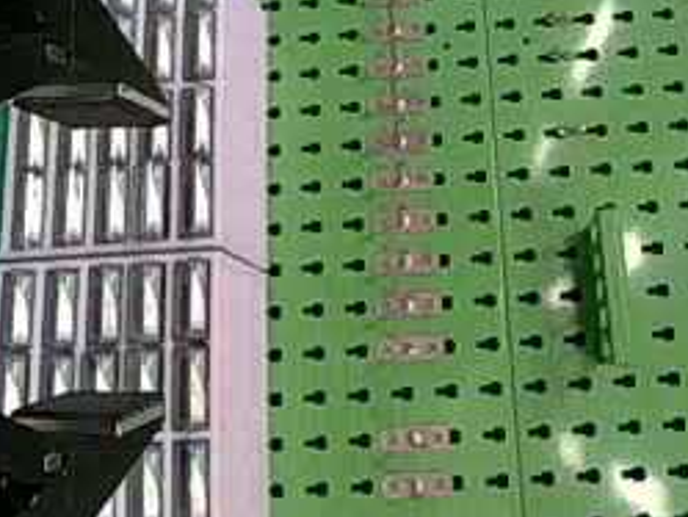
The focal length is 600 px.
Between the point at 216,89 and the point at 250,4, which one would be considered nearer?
the point at 216,89

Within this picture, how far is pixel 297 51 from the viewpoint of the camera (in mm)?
771

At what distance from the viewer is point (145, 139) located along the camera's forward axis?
0.606 meters

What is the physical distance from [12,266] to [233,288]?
0.205 meters

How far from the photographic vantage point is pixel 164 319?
22.00 inches

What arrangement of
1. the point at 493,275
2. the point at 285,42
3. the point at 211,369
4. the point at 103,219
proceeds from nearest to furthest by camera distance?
the point at 211,369, the point at 103,219, the point at 493,275, the point at 285,42

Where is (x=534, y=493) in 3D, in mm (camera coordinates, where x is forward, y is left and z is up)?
(625, -207, -256)

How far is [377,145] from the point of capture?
0.729 metres

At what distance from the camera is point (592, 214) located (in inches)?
26.30

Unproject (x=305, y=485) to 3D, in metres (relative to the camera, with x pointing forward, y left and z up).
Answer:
(0.669, 0.040, -0.251)

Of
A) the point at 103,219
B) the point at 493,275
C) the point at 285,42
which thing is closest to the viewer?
the point at 103,219

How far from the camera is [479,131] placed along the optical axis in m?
0.711

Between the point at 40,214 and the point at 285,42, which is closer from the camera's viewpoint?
the point at 40,214

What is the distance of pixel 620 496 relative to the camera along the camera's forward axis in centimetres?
60.8

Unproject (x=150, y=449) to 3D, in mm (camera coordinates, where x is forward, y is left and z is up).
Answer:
(550, 168, -168)

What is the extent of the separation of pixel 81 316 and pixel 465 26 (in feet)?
1.808

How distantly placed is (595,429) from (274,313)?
1.281 ft

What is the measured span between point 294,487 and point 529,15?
633 mm

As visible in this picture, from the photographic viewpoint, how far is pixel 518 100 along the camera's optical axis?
0.727m

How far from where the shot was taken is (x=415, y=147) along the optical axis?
721mm

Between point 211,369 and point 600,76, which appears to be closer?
point 211,369

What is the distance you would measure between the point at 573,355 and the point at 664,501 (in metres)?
0.182

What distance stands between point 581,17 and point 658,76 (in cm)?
12.3
